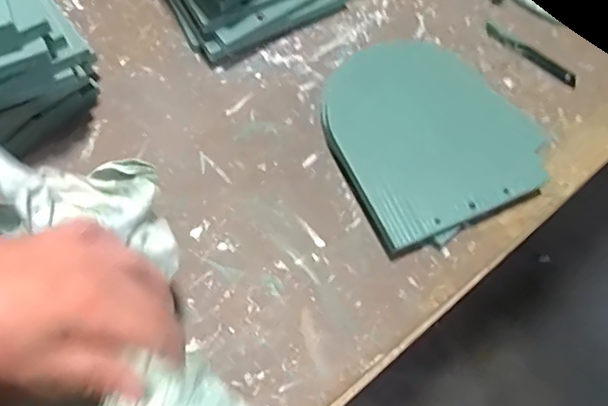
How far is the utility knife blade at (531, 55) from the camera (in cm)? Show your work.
Endpoints: (486, 25), (575, 82)
Actual span ≈ 10.2 cm
Apparent span = √((575 - 486)² + (82 - 25)²) = 106 px
Focal length ≈ 540 px
Depth = focal length × actual span / apparent span = 540 × 10.2 / 106 = 52.0 cm
